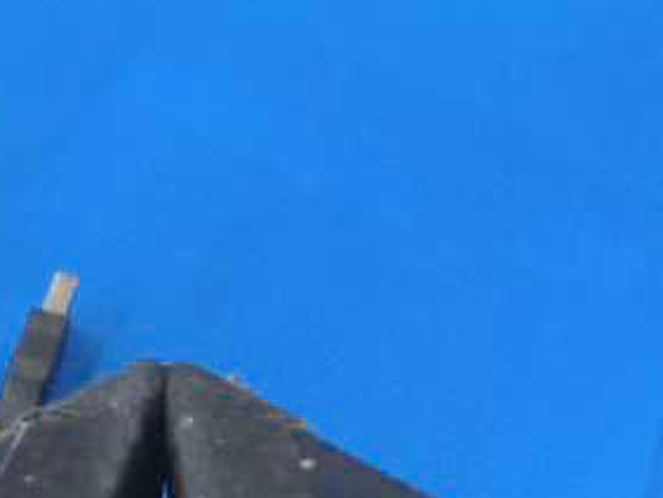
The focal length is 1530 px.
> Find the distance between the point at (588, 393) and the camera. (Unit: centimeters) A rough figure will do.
32
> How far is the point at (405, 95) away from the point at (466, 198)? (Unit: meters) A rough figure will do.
0.03
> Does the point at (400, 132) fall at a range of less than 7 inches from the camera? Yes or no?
no
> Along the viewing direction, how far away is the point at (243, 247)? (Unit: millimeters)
321
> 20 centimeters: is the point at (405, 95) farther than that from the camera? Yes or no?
yes
